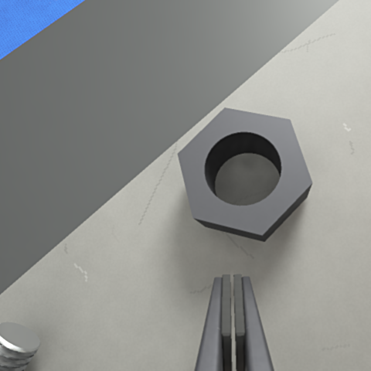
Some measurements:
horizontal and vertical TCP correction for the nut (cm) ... 0.1 to the left, then 3.7 up
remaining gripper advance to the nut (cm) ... 3.2
